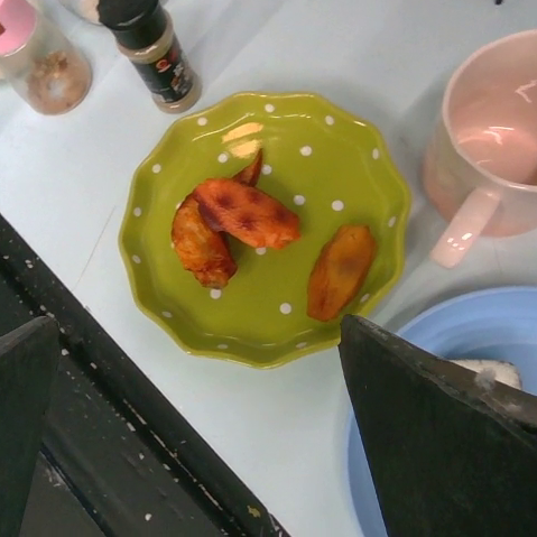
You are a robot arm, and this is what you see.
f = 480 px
### Determine the distance from the green plate located at x=333, y=178 to the jar located at x=46, y=68. Measure in centimetres. Digits only.
23.7

### Would a 8 cm slot accommodate the green plate widthwise? True or false?
false

